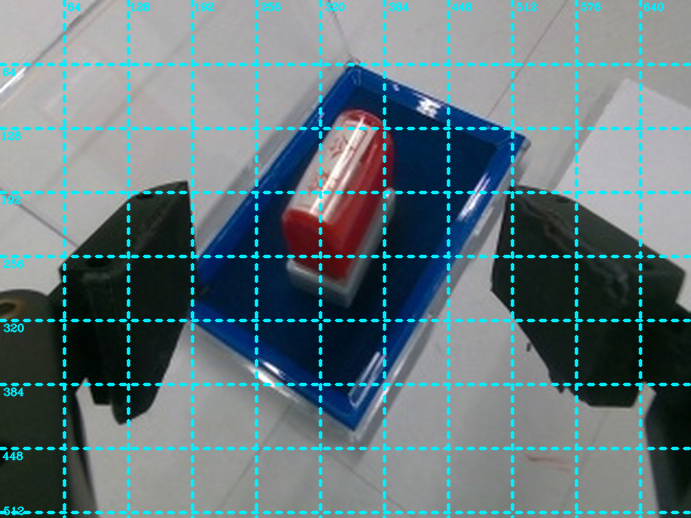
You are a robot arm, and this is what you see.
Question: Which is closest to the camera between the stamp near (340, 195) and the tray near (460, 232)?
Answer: Going with the stamp.

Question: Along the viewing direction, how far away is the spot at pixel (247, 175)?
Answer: 21.0 centimeters or so.

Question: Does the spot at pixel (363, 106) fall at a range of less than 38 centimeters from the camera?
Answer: yes

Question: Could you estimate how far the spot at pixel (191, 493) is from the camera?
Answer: The depth is 15.9 centimeters.

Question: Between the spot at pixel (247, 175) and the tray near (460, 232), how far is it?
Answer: Straight line: 9.7 centimeters.

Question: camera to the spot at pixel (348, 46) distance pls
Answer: That's 23.7 centimeters.

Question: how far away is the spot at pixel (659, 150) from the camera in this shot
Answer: Looks like 20.3 centimeters.

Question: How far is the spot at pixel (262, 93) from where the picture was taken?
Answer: 22.7 centimeters, roughly.

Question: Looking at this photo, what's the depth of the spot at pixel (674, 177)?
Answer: Approximately 19.8 centimeters.

